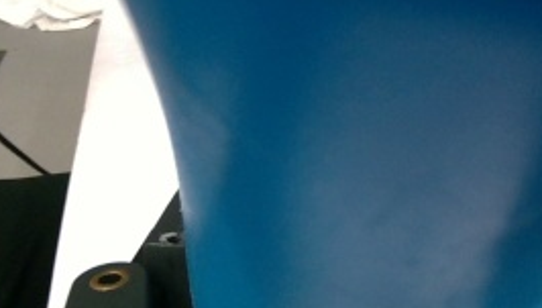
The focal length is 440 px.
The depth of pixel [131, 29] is 45.1 centimetres.
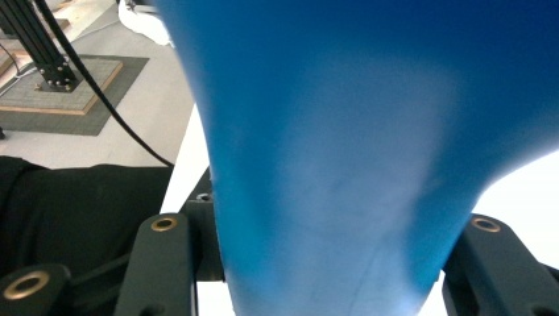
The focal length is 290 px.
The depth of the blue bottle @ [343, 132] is 4.5 centimetres.
